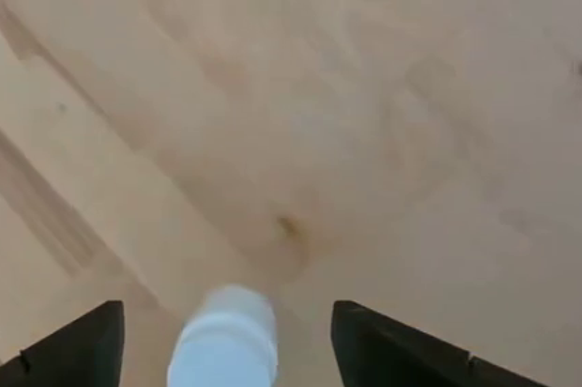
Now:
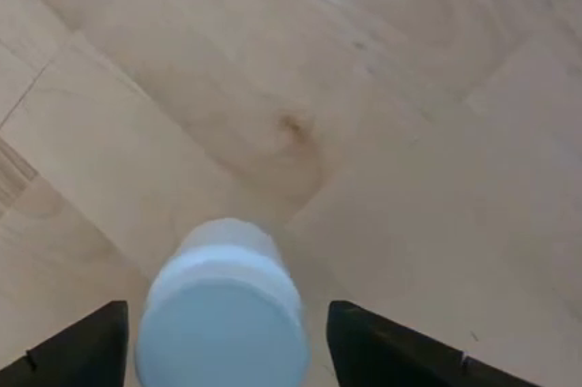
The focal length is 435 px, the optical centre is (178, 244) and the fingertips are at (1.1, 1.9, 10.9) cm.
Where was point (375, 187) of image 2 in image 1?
[346, 269]
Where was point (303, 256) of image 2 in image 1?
[291, 316]
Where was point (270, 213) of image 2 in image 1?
[269, 283]
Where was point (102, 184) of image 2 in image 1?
[151, 255]
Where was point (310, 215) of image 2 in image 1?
[297, 287]
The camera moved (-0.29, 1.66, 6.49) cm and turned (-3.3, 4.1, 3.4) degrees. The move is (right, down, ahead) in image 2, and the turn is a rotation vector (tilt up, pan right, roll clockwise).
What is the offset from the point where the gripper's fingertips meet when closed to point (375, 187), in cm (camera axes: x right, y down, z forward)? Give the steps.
In image 1: (346, 269)
Lens distortion: small
With the camera's turn undone = (346, 269) rotated by (3.3, -4.1, -3.4) degrees = (311, 235)
Disparity in x = 311 - 375 = -64 px
Pixels from centre = 311 - 178 = 133 px
Depth = (focal length * move right - pixels from centre * move ahead) / disparity = (435 * (-0.29) - 133 * 6.49) / (-64) = (-126.15 - 863.17) / (-64) = -989.32 / (-64) = 15.5 cm
Right of the camera = (x - centre x) * depth / focal length = (375 - 178) * 15.5 / 435 = 7.0 cm
Down from the camera = (y - centre y) * depth / focal length = (187 - 244) * 15.5 / 435 = -2.0 cm
Offset = (right, down, depth) - fingertips = (7.0, -2.0, 15.5) - (1.1, 1.9, 10.9) = (5.9, -3.9, 4.6) cm
Between the fingers? no
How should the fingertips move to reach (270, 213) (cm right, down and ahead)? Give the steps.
In image 1: (269, 283)
Lens distortion: small
With the camera's turn undone = (269, 283) rotated by (3.3, -4.1, -3.4) degrees = (238, 253)
Disparity in y = 253 - 213 = 40 px
Pixels from centre = 253 - 244 = 9 px
Depth = (focal length * move down - pixels from centre * move ahead) / disparity = (435 * 1.66 - 9 * 6.49) / 40 = (722.1 - 58.41) / 40 = 663.69 / 40 = 16.6 cm
Right of the camera = (x - centre x) * depth / focal length = (270 - 178) * 16.6 / 435 = 3.5 cm
Down from the camera = (y - centre y) * depth / focal length = (213 - 244) * 16.6 / 435 = -1.2 cm
Offset = (right, down, depth) - fingertips = (3.5, -1.2, 16.6) - (1.1, 1.9, 10.9) = (2.4, -3.1, 5.7) cm
Between the fingers? no
